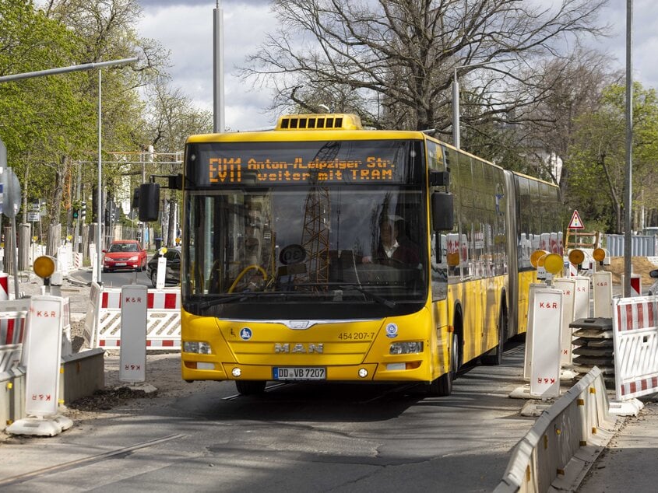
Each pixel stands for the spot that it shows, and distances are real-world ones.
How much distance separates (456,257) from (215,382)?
4.02 metres

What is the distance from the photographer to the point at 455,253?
1439 centimetres

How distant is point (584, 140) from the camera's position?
7074 cm

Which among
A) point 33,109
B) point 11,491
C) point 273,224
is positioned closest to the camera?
point 11,491

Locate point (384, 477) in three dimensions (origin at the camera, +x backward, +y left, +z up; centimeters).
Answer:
(-888, -41, -169)

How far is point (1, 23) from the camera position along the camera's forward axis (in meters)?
40.7

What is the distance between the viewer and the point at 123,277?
56.5 m

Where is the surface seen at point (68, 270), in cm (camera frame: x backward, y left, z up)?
(-6023, 1297, -118)

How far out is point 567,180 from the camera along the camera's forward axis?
255 ft

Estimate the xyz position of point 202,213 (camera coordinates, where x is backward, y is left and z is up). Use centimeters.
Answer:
(-1271, 133, 35)

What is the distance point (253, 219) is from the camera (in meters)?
12.6

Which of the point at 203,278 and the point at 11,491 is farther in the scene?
the point at 203,278

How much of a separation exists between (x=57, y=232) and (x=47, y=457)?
163 feet

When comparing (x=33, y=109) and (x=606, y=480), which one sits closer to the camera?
(x=606, y=480)

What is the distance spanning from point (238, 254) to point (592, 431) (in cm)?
397

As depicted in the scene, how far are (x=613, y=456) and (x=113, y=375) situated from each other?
8.29m

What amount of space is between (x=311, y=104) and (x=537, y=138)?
8372mm

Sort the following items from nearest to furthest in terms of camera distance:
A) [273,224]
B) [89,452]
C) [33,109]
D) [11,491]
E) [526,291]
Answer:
[11,491] < [89,452] < [273,224] < [526,291] < [33,109]

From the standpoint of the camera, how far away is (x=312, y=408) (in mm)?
13366

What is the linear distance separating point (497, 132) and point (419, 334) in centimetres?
3702

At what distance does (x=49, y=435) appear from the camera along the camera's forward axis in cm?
1078

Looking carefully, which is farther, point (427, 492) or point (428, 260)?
point (428, 260)

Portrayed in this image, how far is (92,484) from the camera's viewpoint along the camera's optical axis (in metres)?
8.43
